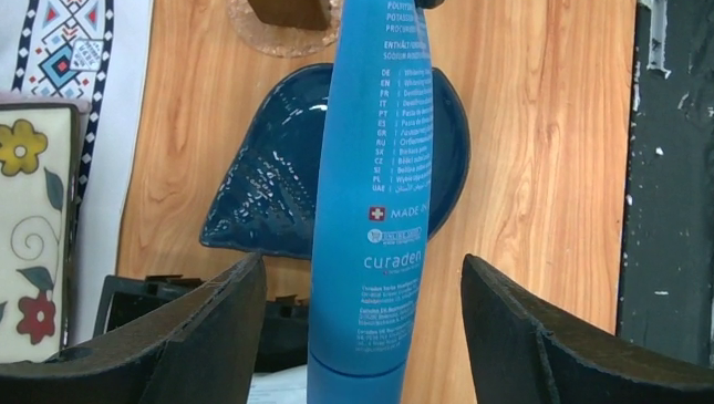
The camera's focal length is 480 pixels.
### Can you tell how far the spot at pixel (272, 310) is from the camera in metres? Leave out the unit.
0.297

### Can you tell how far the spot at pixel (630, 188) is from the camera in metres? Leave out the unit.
0.355

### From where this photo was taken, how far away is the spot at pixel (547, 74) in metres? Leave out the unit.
0.376

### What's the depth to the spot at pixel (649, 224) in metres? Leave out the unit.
0.349

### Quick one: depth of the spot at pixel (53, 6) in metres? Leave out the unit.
0.433

